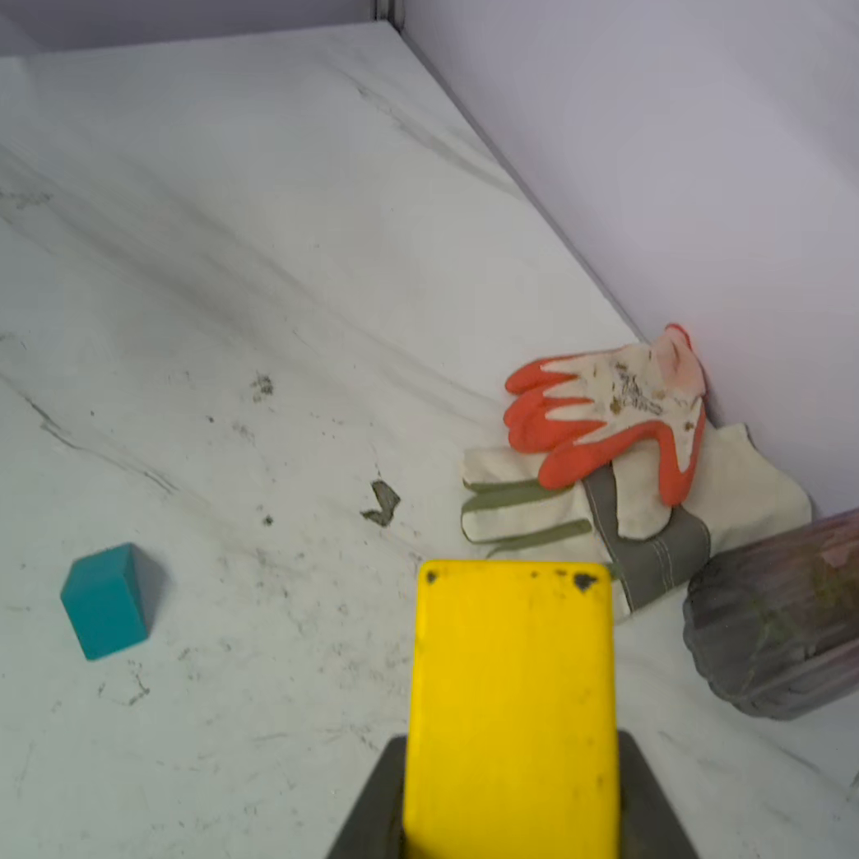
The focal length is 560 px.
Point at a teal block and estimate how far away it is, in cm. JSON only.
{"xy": [103, 603], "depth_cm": 29.8}
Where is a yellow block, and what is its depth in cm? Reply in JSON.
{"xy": [508, 792], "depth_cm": 7.4}
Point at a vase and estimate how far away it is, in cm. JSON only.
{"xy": [805, 614], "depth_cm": 29.7}
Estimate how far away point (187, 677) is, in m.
0.309
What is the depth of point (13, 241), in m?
0.415
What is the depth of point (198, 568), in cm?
33.7
